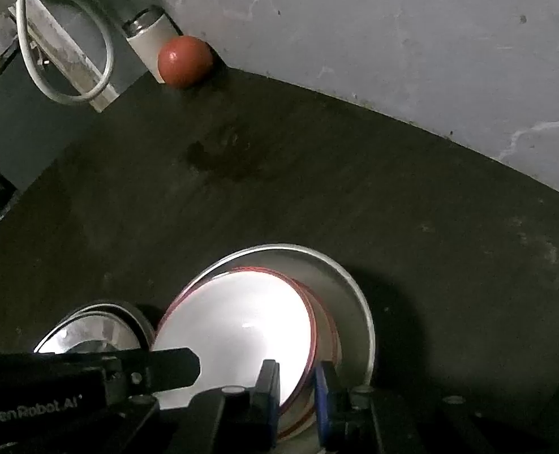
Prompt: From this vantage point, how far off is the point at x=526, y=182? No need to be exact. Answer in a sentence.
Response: The depth is 0.24 m.

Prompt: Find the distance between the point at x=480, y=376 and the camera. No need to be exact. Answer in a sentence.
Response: It's roughly 0.19 m from the lens.

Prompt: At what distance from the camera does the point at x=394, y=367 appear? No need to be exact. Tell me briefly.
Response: 0.21 m.

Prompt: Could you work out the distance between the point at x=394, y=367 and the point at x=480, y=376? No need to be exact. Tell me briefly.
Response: approx 0.05 m

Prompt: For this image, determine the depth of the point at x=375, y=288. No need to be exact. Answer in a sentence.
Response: It's about 0.25 m away.

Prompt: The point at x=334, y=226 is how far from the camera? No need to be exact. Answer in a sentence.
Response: It's 0.29 m away.

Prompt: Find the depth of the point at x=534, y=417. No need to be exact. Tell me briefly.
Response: Depth: 0.16 m.

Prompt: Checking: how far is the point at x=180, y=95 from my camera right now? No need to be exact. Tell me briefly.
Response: 0.53 m from the camera.

